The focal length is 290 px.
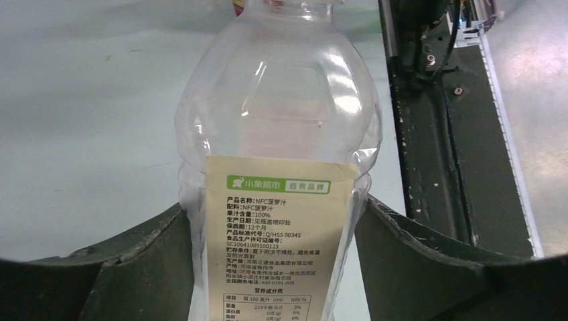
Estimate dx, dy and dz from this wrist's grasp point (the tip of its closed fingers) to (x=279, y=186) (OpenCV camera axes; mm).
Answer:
(0, -9, -50)

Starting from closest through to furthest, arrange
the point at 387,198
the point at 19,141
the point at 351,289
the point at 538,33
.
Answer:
the point at 351,289
the point at 387,198
the point at 538,33
the point at 19,141

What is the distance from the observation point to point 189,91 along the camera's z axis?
0.423 m

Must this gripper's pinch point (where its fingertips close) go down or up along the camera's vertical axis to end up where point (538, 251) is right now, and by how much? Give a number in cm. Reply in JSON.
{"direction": "down", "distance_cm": 7.8}

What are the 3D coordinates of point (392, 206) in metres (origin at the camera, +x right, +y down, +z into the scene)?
(0.125, 0.054, 0.339)

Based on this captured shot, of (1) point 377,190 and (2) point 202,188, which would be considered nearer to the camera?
(2) point 202,188

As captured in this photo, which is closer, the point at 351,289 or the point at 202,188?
the point at 202,188

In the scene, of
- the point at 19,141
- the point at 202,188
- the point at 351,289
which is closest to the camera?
the point at 202,188

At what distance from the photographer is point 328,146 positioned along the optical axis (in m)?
0.098

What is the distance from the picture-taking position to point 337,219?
10.6cm

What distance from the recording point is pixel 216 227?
104 millimetres

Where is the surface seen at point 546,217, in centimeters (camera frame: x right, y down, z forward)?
(28.7, 6.2, 31.4)

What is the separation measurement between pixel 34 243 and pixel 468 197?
54.9 cm

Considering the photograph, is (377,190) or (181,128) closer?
(377,190)

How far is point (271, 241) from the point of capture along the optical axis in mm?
108

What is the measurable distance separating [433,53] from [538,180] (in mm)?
199

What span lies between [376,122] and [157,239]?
1.067 ft

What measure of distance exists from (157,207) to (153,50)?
0.835ft

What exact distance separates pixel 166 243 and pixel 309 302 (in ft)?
0.218

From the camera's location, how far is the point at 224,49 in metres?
0.436

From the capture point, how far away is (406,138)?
14.20 inches

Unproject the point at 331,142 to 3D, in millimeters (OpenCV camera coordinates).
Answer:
(16, -6, 98)

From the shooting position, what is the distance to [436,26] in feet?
1.289

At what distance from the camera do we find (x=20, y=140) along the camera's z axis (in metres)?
0.433

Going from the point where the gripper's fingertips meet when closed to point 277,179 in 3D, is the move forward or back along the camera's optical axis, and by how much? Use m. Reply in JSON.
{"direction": "back", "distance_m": 0.051}

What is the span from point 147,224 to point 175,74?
1.276 ft

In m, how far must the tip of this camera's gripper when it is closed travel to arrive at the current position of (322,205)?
0.048
